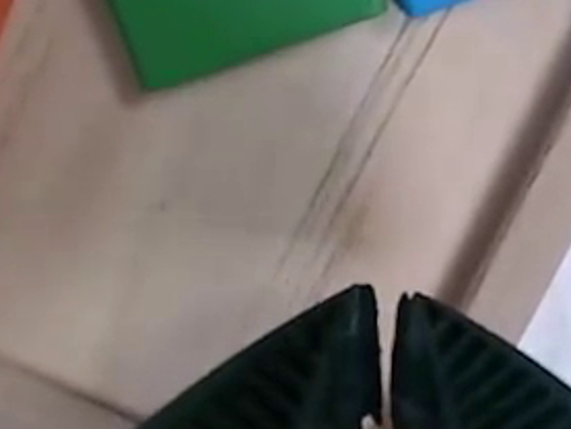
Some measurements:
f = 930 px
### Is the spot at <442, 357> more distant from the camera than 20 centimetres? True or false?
False

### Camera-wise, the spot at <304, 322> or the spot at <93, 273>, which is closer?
spot at <304, 322>

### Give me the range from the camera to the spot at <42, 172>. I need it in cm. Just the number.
14.4

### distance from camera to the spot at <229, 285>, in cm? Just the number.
14.4

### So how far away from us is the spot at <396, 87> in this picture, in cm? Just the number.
13.3

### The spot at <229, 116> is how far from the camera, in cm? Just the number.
13.8

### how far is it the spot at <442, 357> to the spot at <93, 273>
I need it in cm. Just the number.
5.9

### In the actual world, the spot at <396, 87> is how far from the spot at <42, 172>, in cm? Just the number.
5.3

